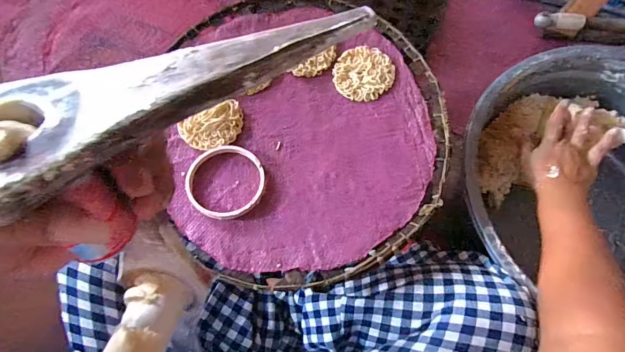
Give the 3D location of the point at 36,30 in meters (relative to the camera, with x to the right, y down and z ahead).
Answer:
(-0.560, -0.295, 0.761)

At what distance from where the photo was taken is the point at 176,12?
77.1cm

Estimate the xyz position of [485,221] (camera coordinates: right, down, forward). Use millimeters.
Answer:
(212, 55, 459)

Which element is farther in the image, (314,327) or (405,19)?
(405,19)

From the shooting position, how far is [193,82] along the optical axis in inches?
5.62

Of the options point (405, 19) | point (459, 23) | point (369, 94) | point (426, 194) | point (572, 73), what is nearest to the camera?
point (426, 194)

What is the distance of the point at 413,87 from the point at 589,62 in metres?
0.298

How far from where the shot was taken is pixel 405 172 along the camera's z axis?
447 mm

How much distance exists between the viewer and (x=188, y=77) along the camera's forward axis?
0.144 m

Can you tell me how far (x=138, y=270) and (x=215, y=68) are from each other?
16.6 centimetres

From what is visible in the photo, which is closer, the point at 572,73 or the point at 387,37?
the point at 387,37

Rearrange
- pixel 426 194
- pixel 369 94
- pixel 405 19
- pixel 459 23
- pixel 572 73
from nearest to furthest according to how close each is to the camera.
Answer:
pixel 426 194, pixel 369 94, pixel 572 73, pixel 405 19, pixel 459 23

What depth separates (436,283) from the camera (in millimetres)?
436

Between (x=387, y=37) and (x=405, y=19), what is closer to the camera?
(x=387, y=37)

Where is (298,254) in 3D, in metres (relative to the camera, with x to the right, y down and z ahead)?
(-0.016, 0.087, 0.414)

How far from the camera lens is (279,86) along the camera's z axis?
0.489 m

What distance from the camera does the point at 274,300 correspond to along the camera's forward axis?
495mm

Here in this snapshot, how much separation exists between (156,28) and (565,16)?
78.1cm

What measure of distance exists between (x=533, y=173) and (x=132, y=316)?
0.492m

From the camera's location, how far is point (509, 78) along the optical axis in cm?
53.1

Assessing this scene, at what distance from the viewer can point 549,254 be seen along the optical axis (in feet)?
1.333

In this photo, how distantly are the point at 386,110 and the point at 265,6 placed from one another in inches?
8.54

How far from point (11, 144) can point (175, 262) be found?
0.130 m
